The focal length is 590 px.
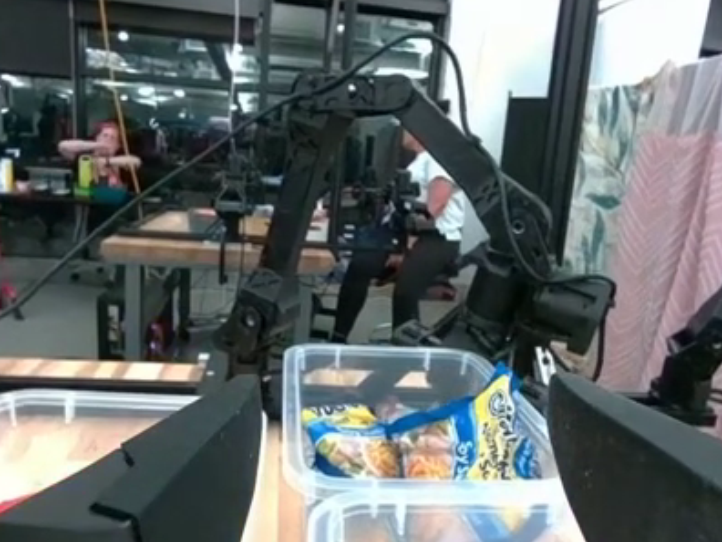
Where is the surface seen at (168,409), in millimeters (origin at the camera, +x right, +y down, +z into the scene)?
(-146, 105, 437)

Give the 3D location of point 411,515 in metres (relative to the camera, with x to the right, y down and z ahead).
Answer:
(0.028, 0.138, 0.326)

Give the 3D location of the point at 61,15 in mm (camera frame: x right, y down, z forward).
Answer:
(-2043, -1731, 4023)

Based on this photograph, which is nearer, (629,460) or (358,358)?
(629,460)

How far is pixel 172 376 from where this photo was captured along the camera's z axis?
2.812ft

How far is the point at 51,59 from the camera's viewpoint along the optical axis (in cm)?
405.9

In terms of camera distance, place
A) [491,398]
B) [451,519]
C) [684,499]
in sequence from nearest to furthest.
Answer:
[684,499]
[451,519]
[491,398]

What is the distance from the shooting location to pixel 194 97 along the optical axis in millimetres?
4303

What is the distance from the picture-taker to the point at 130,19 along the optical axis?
413.3 centimetres

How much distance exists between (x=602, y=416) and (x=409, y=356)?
1.620 ft

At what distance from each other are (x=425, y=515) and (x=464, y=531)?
0.027m

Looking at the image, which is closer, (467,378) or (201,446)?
(201,446)

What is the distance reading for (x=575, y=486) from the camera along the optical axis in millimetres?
94

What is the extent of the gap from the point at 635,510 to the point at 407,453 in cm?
37.4

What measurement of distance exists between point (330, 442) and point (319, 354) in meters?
0.137

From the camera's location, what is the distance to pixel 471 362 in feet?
1.848

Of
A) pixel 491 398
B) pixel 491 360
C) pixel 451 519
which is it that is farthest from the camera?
pixel 491 360

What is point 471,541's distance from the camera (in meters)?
0.336

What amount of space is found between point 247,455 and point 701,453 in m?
0.064

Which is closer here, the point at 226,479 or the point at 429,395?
the point at 226,479

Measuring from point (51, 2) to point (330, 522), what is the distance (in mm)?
4663

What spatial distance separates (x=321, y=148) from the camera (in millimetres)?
653

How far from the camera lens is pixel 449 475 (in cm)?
41.2
